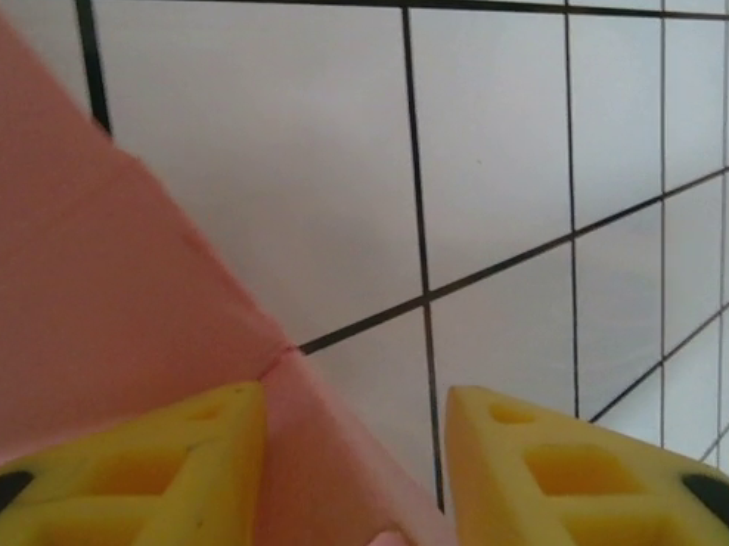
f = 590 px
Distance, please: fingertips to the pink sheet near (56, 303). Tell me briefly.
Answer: The pink sheet near (56, 303) is 0.060 m away.
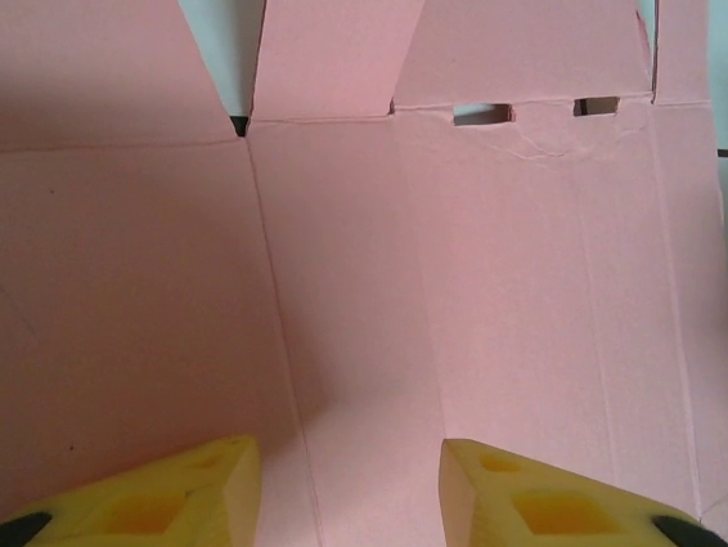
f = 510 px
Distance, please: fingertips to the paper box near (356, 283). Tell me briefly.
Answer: The paper box near (356, 283) is 0.038 m away.
